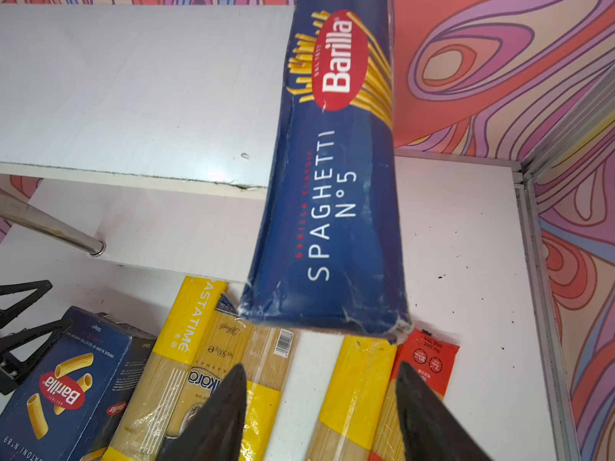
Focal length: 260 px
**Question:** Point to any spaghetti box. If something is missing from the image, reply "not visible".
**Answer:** (329,191)

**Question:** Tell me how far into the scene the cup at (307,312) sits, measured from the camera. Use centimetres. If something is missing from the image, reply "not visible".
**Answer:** not visible

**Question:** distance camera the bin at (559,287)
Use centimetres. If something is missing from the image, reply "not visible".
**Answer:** not visible

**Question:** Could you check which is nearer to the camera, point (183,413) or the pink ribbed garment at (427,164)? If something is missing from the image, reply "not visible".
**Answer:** not visible

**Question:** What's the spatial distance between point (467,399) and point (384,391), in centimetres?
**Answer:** Approx. 13.6 centimetres

